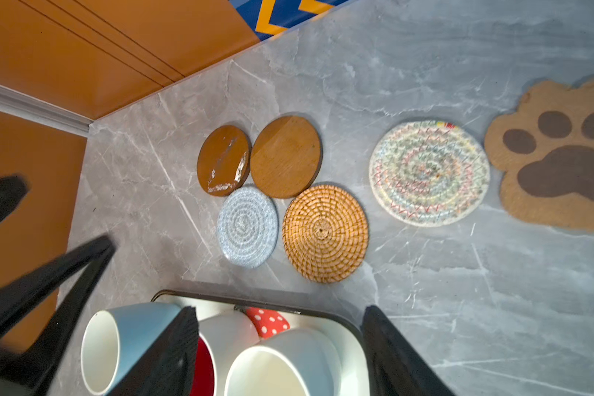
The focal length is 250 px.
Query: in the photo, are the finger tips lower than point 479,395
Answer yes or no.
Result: No.
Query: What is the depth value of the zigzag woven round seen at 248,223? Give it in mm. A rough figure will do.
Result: Close to 354 mm.
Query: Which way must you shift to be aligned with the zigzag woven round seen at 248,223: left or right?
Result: It's left for the zigzag woven round seen at 248,223.
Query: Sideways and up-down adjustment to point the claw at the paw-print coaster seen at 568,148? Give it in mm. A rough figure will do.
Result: I'd say 240 mm to the right and 14 mm up.
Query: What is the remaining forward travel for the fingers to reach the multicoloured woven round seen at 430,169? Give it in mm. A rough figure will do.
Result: It's 167 mm.
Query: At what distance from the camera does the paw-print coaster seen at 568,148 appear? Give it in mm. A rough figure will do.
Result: Roughly 206 mm.
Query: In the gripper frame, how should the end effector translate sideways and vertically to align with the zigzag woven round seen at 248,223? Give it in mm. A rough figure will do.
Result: In gripper coordinates, pointing the fingers straight at the zigzag woven round seen at 248,223 calls for a shift of 45 mm to the left and 127 mm down.
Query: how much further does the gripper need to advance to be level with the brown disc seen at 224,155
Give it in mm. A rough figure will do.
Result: The brown disc seen at 224,155: 306 mm.
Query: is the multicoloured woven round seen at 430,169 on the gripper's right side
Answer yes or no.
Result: yes
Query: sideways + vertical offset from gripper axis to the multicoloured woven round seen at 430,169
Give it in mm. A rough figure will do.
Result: Aligning the claw with the multicoloured woven round seen at 430,169 in the gripper's frame takes 154 mm to the right and 20 mm down.
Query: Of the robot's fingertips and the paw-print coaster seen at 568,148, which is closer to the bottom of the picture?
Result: The robot's fingertips are nearer the bottom of the picture than the paw-print coaster seen at 568,148.
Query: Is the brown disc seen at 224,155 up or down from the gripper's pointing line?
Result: For pointing at the brown disc seen at 224,155, the required vertical shift in the gripper frame is down.
